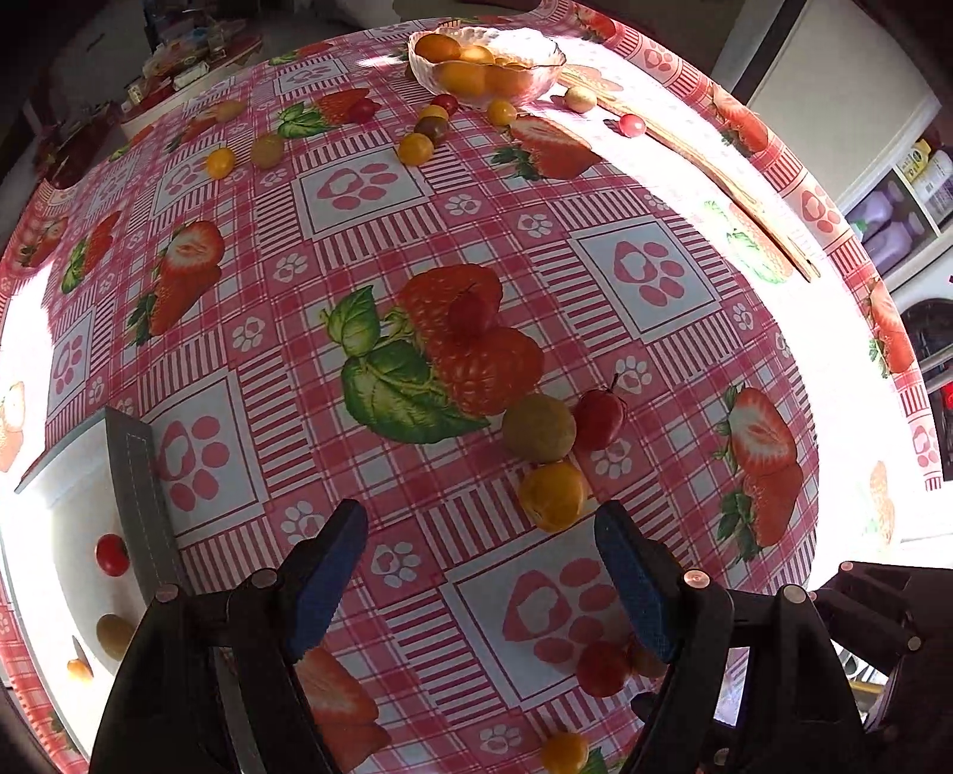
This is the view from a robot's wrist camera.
From where this photo was taken, how far away is the yellow tomato located at <554, 493> (cm)? Digits only.
12.4
What's the yellow tomato located at <554, 493>'s width (cm)? Digits only.
2.4
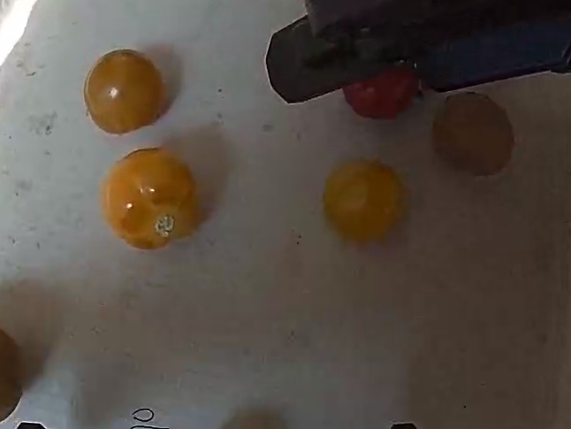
From where this photo was taken, how far away is the yellow cherry tomato located at <149, 188> (cm)? Digits only.
12.7
What's the yellow cherry tomato located at <149, 188>'s width (cm)? Digits only.
2.4
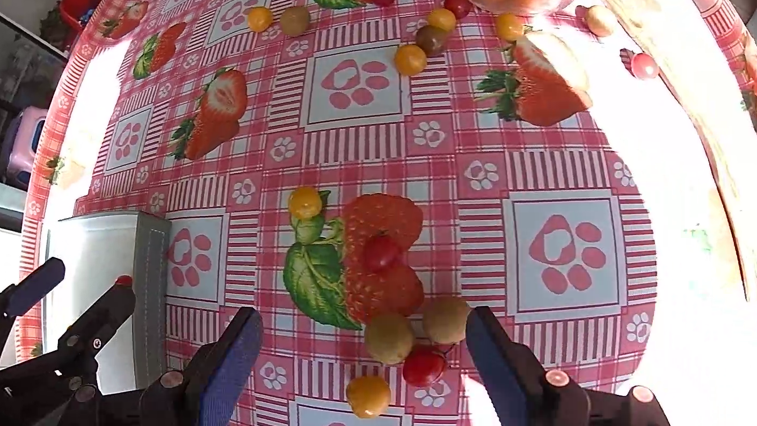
From where this photo was taken, how far away is the red fruit located at <456, 4> (cm)? Digits only.
19.2
